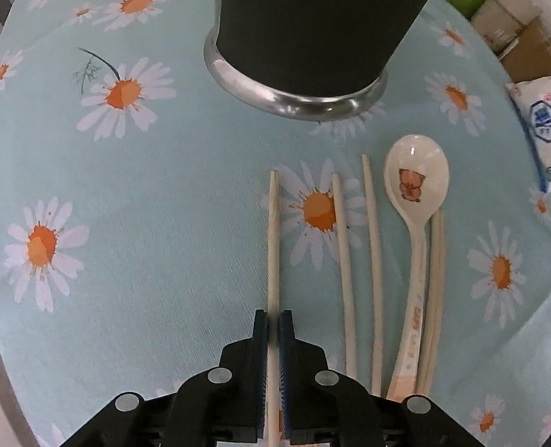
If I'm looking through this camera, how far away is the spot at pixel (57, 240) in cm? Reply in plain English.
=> That's 12.3cm.
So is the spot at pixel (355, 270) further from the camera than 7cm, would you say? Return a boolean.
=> True
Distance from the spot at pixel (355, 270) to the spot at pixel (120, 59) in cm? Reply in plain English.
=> Around 19.5cm.
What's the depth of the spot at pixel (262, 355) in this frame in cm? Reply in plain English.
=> Roughly 8.9cm from the viewpoint.
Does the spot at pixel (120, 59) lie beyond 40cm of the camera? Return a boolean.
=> False
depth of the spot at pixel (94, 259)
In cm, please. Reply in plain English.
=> The depth is 12.4cm.
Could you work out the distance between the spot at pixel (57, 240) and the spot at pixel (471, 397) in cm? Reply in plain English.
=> About 25.5cm apart.
